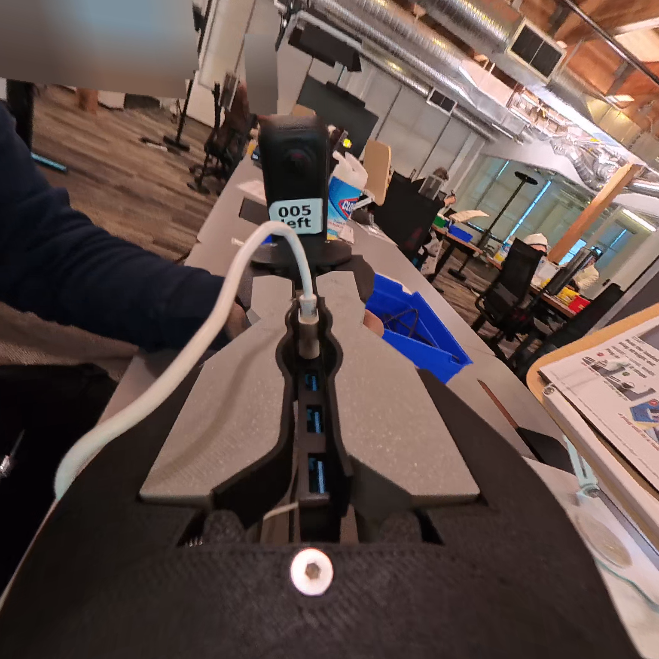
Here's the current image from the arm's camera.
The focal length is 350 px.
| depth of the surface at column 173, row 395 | 8 centimetres |
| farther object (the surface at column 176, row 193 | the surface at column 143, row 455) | the surface at column 176, row 193 |
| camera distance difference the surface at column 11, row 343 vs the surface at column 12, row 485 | 86 centimetres |
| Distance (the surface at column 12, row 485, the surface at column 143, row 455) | 33 centimetres |
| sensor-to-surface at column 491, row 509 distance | 6 centimetres |
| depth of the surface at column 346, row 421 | 8 centimetres |
